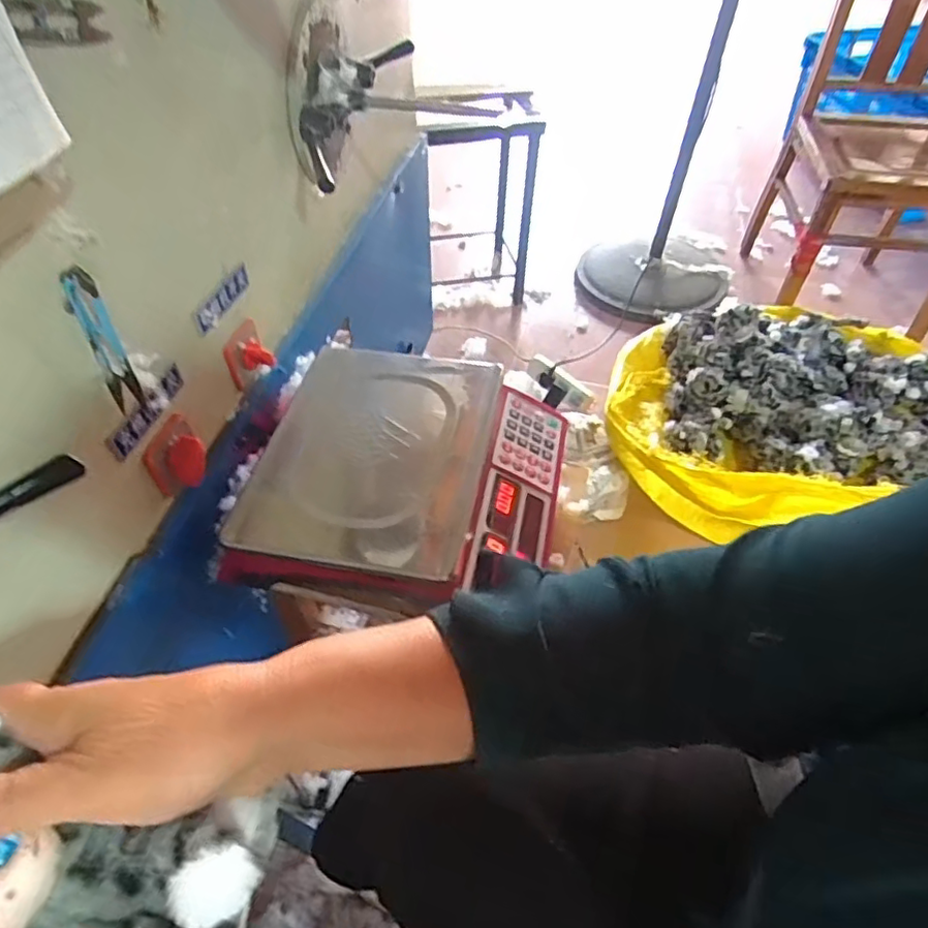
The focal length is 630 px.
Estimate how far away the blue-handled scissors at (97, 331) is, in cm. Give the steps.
Edges: (61, 272), (126, 415)
Real span across the view ≈ 11.7 cm
Span in pixels = √((126 − 61)² + (415 − 272)²) = 157 px
Distance from the camera = focal length × real span ÷ span in pixels = 630 × 11.7 ÷ 157 = 46.9 cm
